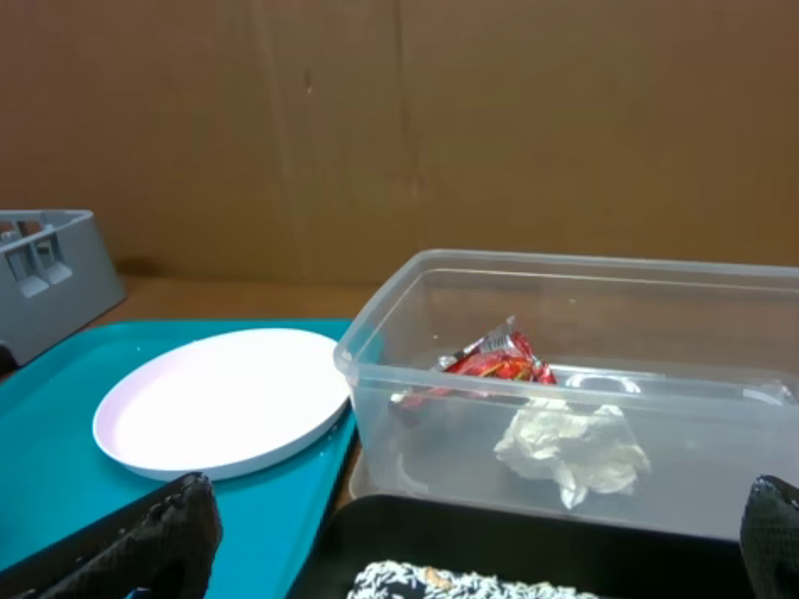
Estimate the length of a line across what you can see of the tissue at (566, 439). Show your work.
Physical size ≈ 7.6 cm
Endpoints: (522, 409), (633, 486)
Apparent size = √((633 − 522)² + (486 − 409)²) = 135 px
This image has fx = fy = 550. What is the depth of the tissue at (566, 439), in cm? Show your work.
Distance from the camera = focal length × physical size ÷ apparent size = 550 × 7.6 ÷ 135 = 31.0 cm
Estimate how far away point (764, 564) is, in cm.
8.8
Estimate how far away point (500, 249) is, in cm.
61.8
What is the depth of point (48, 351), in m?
0.48
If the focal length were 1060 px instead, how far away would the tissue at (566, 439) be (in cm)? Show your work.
Distance from the camera = focal length × physical size ÷ apparent size = 1060 × 7.6 ÷ 135 = 59.7 cm
